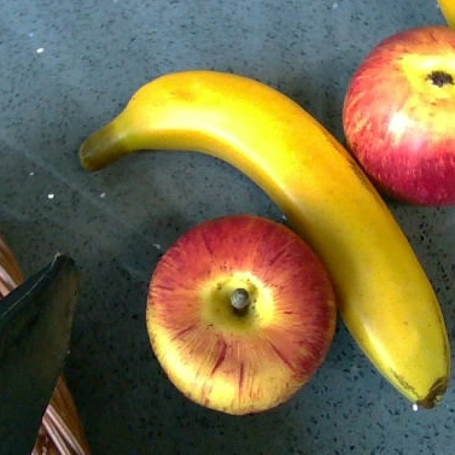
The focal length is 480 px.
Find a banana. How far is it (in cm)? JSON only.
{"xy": [231, 117], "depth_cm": 21.2}
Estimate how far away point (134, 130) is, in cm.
23.5
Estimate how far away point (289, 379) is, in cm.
15.5
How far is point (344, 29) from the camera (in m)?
0.26
